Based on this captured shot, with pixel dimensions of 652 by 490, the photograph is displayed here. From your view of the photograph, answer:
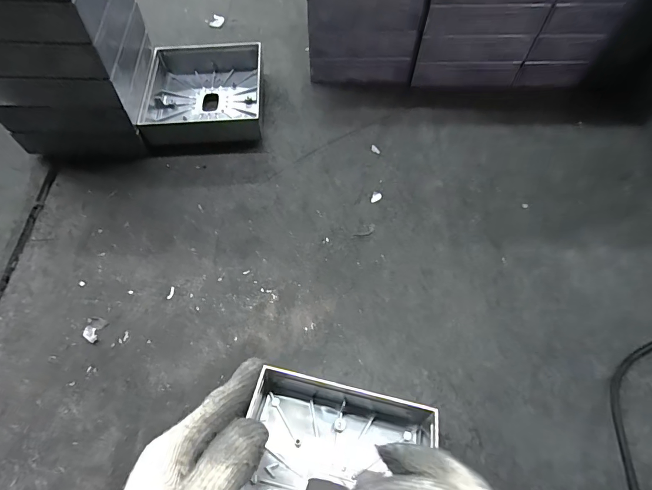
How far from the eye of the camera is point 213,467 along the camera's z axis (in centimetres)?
20.9

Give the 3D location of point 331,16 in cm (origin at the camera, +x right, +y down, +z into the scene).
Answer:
(0.6, -26.2, 42.0)

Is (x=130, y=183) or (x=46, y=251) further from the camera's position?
(x=130, y=183)

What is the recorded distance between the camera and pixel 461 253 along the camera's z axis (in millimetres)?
363

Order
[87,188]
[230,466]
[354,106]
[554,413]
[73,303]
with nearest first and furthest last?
[230,466]
[554,413]
[73,303]
[87,188]
[354,106]

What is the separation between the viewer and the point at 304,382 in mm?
299

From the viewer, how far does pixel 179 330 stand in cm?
33.1

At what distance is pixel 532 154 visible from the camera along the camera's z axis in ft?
1.412

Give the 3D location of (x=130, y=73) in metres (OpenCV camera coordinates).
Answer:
(-0.206, -0.179, 0.379)

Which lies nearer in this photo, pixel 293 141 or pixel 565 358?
pixel 565 358

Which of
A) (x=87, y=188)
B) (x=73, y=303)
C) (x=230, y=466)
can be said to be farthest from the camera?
(x=87, y=188)

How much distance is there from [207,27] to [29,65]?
0.961 ft

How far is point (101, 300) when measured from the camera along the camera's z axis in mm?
344

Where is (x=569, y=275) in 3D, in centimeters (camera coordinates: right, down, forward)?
(23.6, 3.0, 36.0)

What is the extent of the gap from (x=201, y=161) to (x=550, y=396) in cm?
41.2

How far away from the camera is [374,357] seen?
1.042 feet

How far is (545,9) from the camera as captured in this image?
1.315 feet

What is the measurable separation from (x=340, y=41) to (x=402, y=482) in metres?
0.446

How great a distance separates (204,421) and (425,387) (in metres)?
0.175

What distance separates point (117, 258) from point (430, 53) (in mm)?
425

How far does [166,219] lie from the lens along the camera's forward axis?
38.7 cm

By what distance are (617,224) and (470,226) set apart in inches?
6.13
